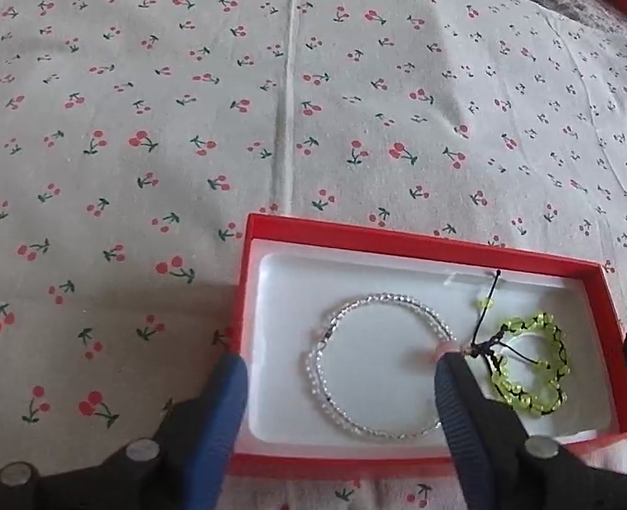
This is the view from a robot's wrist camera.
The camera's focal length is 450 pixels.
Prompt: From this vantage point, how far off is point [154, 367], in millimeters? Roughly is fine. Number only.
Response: 181

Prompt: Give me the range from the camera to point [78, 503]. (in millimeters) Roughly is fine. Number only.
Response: 64

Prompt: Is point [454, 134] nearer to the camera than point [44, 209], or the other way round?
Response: point [44, 209]

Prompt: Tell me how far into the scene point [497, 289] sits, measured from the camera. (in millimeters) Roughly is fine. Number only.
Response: 193

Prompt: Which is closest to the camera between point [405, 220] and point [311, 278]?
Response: point [311, 278]

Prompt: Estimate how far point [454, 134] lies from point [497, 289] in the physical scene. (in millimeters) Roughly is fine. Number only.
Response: 144

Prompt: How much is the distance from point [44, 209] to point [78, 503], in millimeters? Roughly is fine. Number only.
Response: 192

